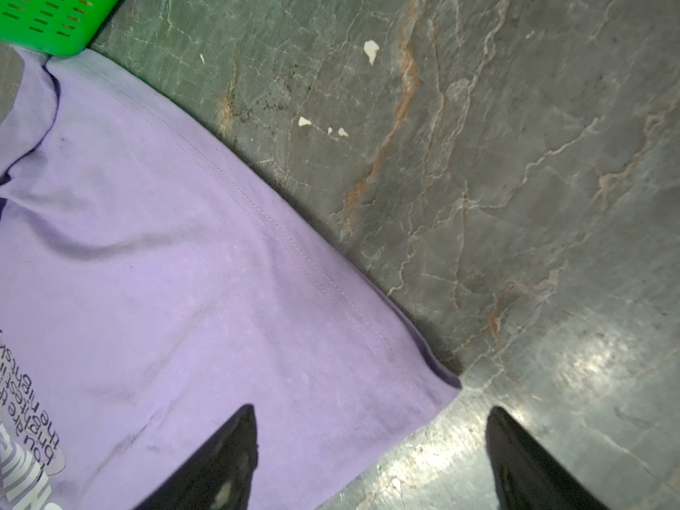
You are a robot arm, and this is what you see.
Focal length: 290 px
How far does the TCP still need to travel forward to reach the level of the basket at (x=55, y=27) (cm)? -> 16.9cm.
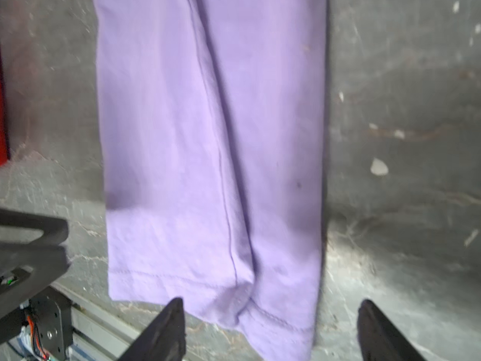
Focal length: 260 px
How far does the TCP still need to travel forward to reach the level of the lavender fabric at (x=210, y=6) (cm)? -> 11.4cm.
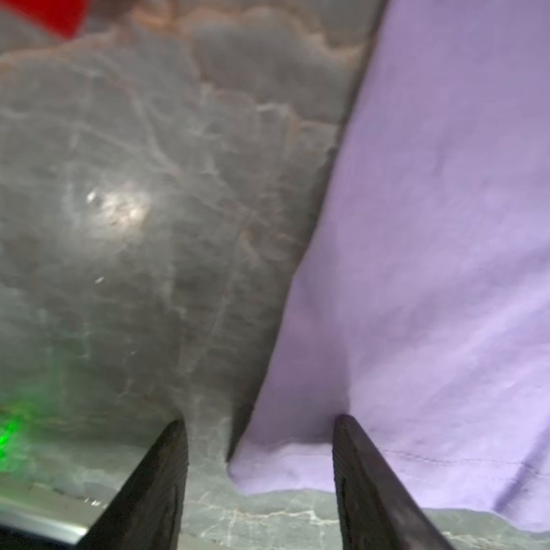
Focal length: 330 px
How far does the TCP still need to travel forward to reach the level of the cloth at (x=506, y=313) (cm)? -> 0.9cm.
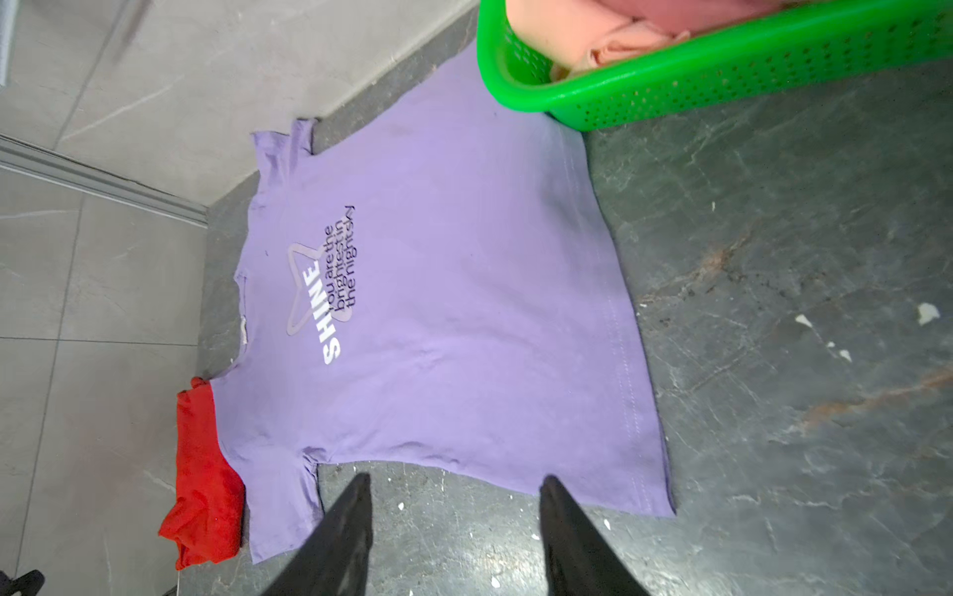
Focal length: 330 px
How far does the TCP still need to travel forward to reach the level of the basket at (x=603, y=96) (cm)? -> 16.8cm.
